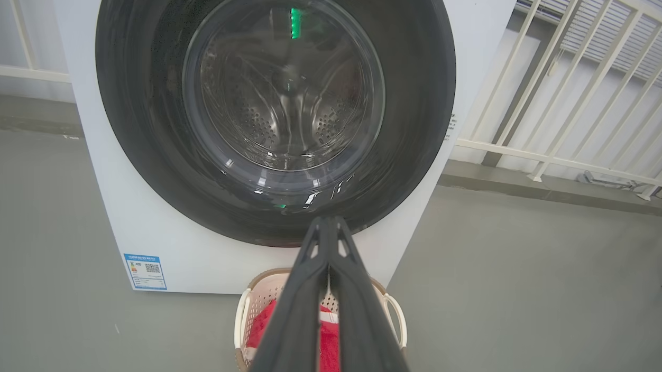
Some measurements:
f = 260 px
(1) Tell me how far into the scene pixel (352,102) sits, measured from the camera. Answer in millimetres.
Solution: 441 millimetres.
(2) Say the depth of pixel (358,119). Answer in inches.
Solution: 17.8 inches.
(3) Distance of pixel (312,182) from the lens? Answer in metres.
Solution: 0.496 metres.
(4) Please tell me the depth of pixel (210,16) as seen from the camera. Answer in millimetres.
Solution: 327 millimetres.
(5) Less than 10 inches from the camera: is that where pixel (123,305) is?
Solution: No.
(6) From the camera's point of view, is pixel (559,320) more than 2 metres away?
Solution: No.
